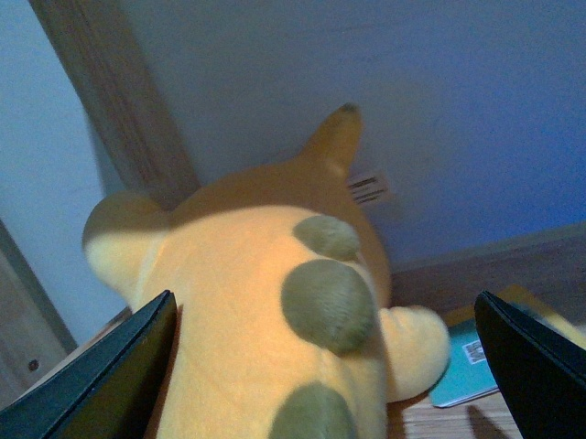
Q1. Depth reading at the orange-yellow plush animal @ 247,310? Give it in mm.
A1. 93 millimetres

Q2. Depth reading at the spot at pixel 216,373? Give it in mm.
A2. 87 millimetres

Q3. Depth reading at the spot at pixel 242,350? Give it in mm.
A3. 87 millimetres

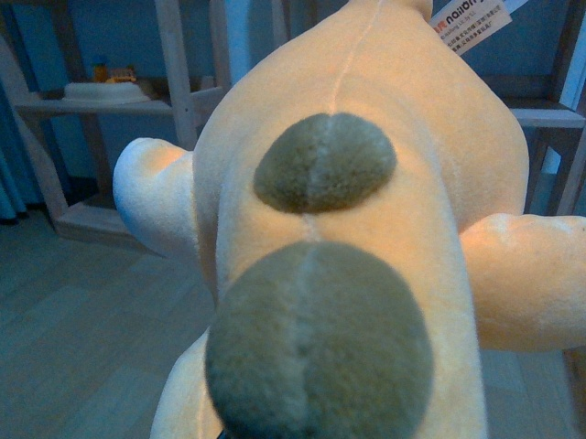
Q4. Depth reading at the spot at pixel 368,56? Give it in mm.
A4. 108 millimetres

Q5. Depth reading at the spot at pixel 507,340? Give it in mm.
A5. 101 millimetres

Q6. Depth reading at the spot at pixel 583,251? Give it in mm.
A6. 95 millimetres

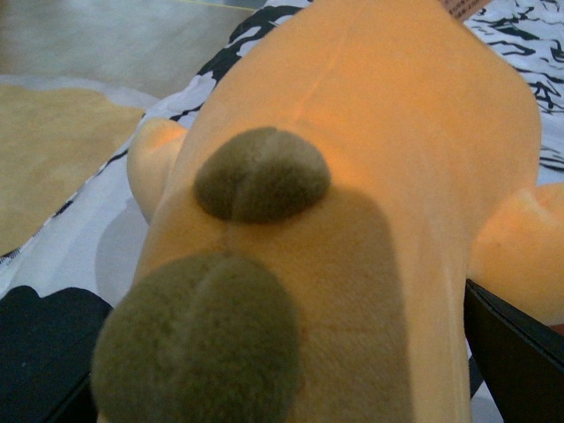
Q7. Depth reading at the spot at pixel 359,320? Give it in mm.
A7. 61 millimetres

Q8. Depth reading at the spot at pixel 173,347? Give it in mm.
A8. 55 millimetres

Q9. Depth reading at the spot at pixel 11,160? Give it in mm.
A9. 1011 millimetres

